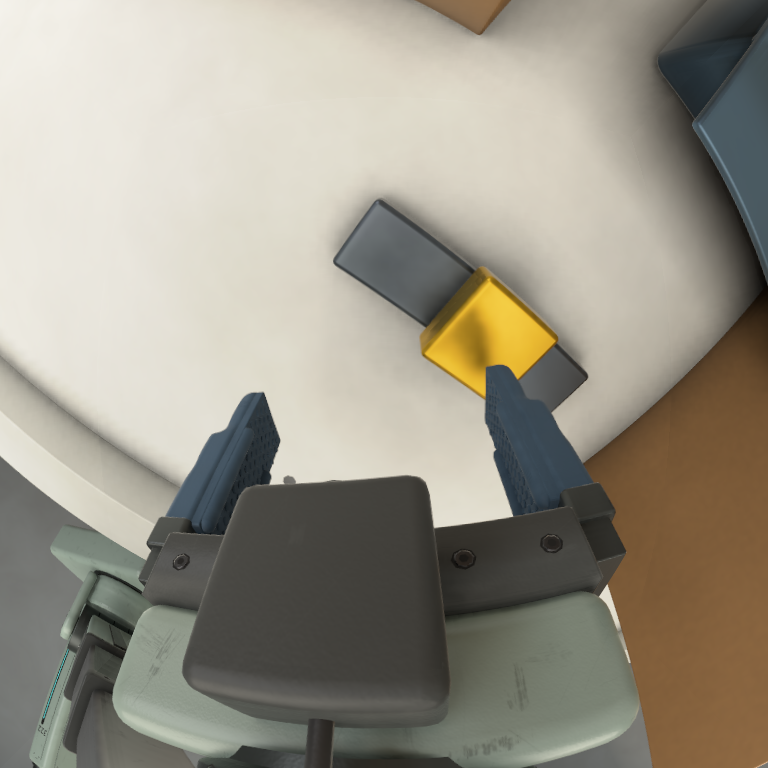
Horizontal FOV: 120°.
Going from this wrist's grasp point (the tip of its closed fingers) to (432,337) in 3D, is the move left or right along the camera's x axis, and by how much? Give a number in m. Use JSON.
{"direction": "right", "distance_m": 0.026}

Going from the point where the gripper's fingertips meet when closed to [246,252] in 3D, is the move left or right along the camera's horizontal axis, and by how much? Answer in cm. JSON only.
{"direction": "left", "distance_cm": 7.3}

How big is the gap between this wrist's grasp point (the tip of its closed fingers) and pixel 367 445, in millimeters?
104

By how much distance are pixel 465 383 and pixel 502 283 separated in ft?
0.169

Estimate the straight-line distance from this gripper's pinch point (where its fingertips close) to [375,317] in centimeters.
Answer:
6.6

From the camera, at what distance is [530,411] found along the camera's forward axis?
0.115 metres

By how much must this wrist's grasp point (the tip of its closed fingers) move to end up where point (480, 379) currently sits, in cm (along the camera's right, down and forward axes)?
(5.0, -1.2, 1.6)

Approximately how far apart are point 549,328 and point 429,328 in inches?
2.30

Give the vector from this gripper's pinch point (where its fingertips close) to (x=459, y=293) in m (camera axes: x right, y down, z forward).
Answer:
(0.039, -0.052, 0.008)

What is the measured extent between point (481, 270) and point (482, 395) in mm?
62

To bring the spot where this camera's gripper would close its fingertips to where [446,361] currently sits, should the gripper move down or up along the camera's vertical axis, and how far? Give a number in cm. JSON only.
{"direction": "up", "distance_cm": 2.0}

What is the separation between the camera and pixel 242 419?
0.445ft

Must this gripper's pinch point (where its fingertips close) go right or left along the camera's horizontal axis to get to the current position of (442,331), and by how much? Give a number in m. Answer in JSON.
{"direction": "right", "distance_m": 0.030}

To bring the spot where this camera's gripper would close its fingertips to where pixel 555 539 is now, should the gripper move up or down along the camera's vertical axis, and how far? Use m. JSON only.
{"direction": "down", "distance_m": 0.021}

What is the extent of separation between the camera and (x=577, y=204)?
161mm

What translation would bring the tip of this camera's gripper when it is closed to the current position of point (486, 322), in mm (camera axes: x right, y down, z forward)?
(49, -37, 0)

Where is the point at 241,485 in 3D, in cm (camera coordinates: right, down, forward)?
(-5.0, 3.6, 11.9)

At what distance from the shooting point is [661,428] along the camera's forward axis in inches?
8.33

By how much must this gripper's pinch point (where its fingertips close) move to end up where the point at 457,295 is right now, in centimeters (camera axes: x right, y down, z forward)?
(3.8, -5.2, 0.9)

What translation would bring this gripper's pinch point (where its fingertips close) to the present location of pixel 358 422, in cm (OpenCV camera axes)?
(-1.4, 1.6, 8.7)
